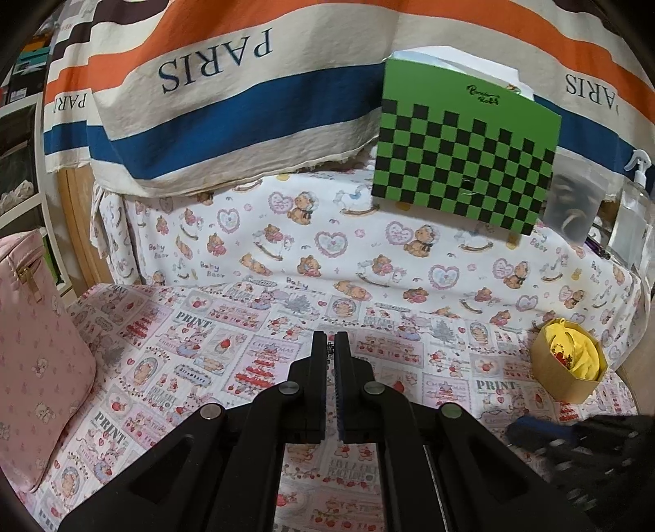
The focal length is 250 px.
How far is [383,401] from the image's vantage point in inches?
2.84

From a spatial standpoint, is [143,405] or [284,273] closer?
[143,405]

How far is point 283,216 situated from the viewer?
28.0cm

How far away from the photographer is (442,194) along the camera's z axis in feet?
0.667

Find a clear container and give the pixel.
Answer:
[573, 205]

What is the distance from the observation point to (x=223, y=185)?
0.267m

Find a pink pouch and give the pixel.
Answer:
(37, 368)

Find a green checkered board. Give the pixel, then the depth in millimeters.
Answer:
(463,164), 181 millimeters

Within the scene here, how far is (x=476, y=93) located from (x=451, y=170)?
0.255ft

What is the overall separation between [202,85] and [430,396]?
37.9 centimetres

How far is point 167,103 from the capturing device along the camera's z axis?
0.579 ft

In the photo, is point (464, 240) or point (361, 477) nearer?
point (361, 477)

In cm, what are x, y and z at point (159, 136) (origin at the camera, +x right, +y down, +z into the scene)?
(-18.5, -15.2, 20.2)

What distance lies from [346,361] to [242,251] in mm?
257

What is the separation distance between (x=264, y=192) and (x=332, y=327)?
0.168 meters

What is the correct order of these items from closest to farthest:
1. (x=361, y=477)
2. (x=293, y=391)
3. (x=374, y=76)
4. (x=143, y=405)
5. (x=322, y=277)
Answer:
(x=293, y=391), (x=361, y=477), (x=143, y=405), (x=374, y=76), (x=322, y=277)

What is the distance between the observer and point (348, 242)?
0.273m

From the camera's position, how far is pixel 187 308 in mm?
280

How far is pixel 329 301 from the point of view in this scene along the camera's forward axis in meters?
0.306

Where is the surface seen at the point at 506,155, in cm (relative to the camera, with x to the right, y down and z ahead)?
(15.9, -10.5, 16.2)
